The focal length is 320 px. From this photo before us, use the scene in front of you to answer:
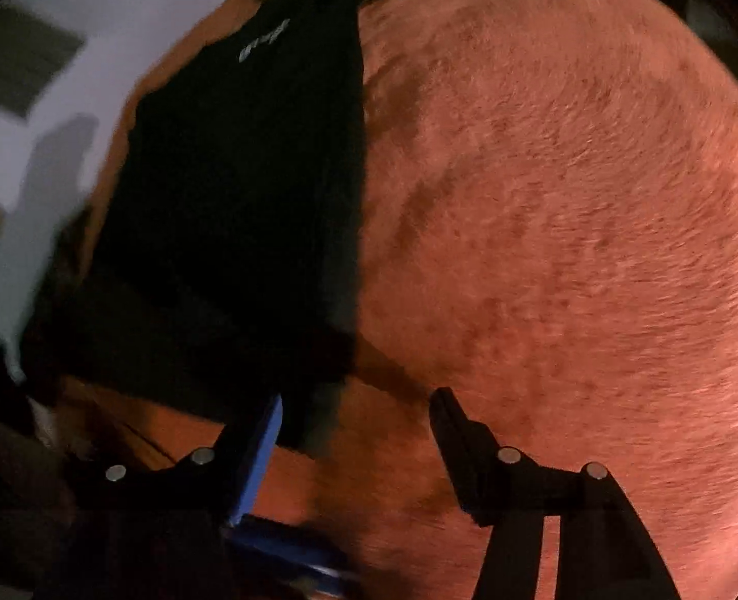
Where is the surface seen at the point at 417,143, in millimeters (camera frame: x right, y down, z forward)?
(30, -94, 172)

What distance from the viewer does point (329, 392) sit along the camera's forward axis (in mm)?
161

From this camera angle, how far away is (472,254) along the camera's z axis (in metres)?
0.148

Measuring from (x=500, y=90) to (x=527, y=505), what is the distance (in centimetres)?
21.4

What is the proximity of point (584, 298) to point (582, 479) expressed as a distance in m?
0.089

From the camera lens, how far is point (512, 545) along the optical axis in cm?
4.5

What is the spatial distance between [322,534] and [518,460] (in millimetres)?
135

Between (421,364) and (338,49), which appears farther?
(338,49)

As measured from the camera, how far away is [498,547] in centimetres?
4.6

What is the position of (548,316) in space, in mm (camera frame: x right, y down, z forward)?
(83, 7, 128)

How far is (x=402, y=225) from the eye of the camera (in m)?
0.165

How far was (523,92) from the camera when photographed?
5.90 inches

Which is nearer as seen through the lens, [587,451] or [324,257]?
[587,451]

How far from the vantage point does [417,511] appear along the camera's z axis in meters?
0.130

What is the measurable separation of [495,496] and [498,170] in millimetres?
152

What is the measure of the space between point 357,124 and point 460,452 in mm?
202

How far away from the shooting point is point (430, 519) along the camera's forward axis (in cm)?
12.6

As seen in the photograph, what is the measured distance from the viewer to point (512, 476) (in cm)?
6.7

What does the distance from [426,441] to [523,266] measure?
0.312ft

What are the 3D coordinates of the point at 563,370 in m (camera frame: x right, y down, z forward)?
(0.089, 0.031, 0.121)

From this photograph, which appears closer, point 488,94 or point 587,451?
point 587,451
